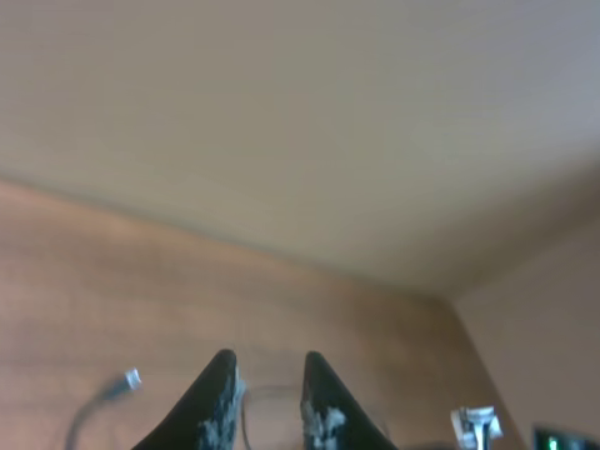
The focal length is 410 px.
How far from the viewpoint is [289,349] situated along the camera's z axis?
63.8cm

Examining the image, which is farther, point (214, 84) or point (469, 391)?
point (469, 391)

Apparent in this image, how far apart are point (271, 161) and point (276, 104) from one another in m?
0.10

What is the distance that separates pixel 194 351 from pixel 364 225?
0.39 metres

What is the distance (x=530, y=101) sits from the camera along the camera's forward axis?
621 mm

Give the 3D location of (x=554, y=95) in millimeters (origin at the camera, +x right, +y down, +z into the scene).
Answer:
(376, -192, 621)

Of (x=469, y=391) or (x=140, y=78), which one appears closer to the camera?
(x=140, y=78)

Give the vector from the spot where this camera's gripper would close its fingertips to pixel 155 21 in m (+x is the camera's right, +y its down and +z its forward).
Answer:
(-0.142, -0.243, 0.312)

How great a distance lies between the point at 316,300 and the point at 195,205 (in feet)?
0.95

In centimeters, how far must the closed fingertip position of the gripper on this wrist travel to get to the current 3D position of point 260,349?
53.1

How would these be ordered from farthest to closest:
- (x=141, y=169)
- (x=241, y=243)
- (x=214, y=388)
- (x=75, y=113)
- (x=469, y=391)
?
1. (x=469, y=391)
2. (x=241, y=243)
3. (x=141, y=169)
4. (x=75, y=113)
5. (x=214, y=388)

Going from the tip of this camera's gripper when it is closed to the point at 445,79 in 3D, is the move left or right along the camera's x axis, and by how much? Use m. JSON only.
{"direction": "right", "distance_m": 0.201}

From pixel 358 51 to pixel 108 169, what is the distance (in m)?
0.36

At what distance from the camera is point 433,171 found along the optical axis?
696 mm

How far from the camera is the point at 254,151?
0.57 m

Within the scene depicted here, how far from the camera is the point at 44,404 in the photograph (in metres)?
0.38

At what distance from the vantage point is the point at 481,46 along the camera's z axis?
526 mm

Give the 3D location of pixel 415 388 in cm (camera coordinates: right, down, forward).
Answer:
(21.9, 31.1, 78.4)

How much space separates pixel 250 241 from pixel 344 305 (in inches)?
9.01

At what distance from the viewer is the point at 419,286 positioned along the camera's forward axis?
1022mm

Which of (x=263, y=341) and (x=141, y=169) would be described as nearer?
(x=141, y=169)

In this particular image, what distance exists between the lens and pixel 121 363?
0.46 metres

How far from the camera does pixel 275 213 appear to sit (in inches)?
27.13

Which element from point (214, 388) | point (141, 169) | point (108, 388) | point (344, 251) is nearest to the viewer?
point (214, 388)

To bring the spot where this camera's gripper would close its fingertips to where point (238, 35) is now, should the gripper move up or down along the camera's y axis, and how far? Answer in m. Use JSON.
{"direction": "up", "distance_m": 0.241}

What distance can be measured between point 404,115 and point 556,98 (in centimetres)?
24.3

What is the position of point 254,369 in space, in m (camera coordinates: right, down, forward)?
(-0.065, 0.205, 0.571)
